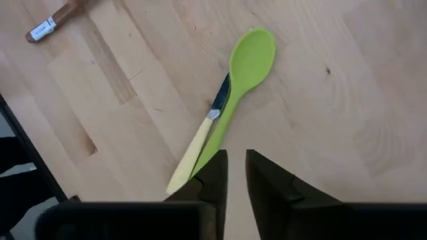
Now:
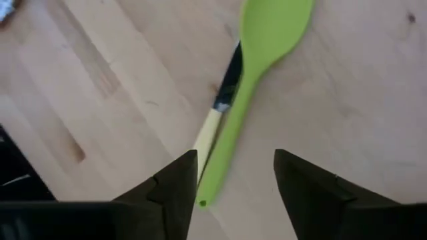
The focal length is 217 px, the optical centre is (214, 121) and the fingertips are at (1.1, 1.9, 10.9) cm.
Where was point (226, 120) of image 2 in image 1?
[215, 126]
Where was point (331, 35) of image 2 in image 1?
[285, 75]
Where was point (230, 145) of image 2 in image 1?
[217, 144]
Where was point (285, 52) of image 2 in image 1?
[257, 83]
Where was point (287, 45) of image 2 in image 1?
[258, 79]
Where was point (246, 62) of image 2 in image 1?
[232, 88]
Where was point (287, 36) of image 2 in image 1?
[258, 73]
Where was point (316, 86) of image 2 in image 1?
[275, 107]
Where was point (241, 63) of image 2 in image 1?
[229, 88]
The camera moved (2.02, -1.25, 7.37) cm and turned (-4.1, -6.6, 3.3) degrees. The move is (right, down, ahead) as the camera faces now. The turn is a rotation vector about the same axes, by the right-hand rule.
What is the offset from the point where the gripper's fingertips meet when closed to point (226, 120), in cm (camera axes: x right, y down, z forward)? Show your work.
In image 1: (215, 126)
Lens distortion: small
Without the rotation = (215, 126) rotated by (4.1, 6.6, -3.3) degrees = (240, 110)
Parallax in x = 240 − 226 = 14 px
Pixels from centre = 240 − 214 = 26 px
Depth = (focal length × move right − pixels from centre × move ahead) ÷ parallax = (217 × 2.02 − 26 × 7.37) ÷ 14 = (438.34 − 191.62) ÷ 14 = 246.72 ÷ 14 = 17.6 cm
Right of the camera = (x − centre x) × depth ÷ focal length = (226 − 214) × 17.6 ÷ 217 = 1.0 cm
Down from the camera = (y − centre y) × depth ÷ focal length = (120 − 121) × 17.6 ÷ 217 = -0.1 cm
Offset = (right, down, depth) − fingertips = (1.0, -0.1, 17.6) − (1.1, 1.9, 10.9) = (-0.1, -2.0, 6.7) cm
Between the fingers? no
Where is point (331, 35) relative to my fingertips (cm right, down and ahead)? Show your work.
In image 1: (285, 75)
Lens distortion: small
Without the rotation = (285, 75) rotated by (4.1, 6.6, -3.3) degrees = (312, 51)
Parallax in x = 312 − 331 = -19 px
Pixels from centre = 312 − 214 = 98 px
Depth = (focal length × move right − pixels from centre × move ahead) ÷ parallax = (217 × 2.02 − 98 × 7.37) ÷ (-19) = (438.34 − 722.26) ÷ (-19) = -283.92 ÷ (-19) = 14.9 cm
Right of the camera ≈ 8.2 cm
Down from the camera ≈ -6.0 cm
Offset = (right, down, depth) − fingertips = (8.2, -6.0, 14.9) − (1.1, 1.9, 10.9) = (7.1, -7.9, 4.0) cm
Between the fingers? no
